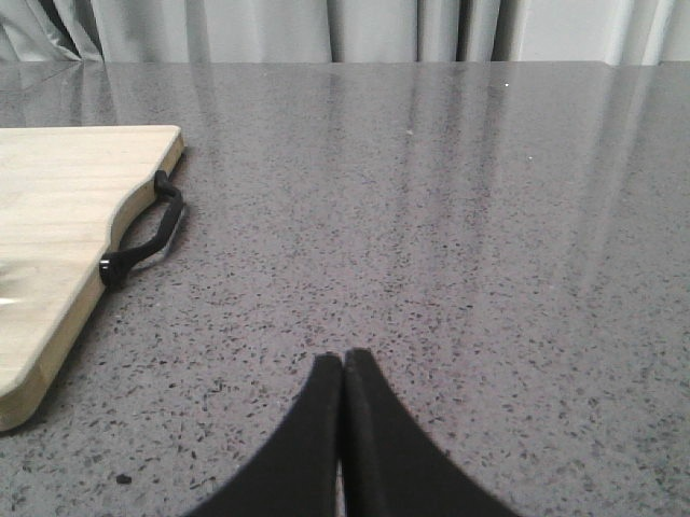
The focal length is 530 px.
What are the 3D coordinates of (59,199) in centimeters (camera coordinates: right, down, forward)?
(-15.9, -2.6, 29.3)

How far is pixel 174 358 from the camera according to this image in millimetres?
212

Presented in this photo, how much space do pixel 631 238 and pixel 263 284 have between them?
203 millimetres

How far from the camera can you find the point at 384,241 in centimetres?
29.2

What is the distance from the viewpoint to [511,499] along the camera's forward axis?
6.31 inches

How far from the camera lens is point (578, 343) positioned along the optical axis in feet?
0.723

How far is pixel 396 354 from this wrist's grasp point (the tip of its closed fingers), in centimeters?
9.9

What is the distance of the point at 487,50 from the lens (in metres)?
0.691

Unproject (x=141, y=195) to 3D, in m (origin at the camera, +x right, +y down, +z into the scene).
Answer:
(-0.122, -0.030, 0.312)

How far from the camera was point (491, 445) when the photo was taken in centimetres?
17.7

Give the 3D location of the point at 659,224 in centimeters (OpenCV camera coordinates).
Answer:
(18.0, -1.3, 30.9)

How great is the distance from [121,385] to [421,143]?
0.300 meters

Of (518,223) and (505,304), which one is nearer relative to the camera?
(505,304)

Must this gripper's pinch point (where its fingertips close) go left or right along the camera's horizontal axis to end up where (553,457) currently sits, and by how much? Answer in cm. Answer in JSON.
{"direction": "right", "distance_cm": 6.6}

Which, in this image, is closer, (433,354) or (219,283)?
(433,354)

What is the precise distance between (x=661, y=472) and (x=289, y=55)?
0.632 meters

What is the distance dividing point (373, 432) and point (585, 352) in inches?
6.45

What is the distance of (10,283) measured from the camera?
0.224 m

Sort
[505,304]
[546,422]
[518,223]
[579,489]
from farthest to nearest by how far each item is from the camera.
[518,223] > [505,304] > [546,422] > [579,489]

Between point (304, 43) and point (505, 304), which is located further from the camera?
point (304, 43)

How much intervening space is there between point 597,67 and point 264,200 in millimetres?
520

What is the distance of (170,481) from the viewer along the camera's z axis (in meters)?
0.165

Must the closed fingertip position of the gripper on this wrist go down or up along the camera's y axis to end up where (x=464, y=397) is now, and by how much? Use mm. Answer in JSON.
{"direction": "down", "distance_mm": 24}

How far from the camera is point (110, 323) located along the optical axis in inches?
9.05

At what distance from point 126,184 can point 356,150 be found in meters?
0.175

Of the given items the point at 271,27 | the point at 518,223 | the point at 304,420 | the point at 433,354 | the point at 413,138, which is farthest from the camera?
the point at 271,27

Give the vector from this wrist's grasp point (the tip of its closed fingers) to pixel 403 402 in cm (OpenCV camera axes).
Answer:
(1.9, 2.5, 7.5)
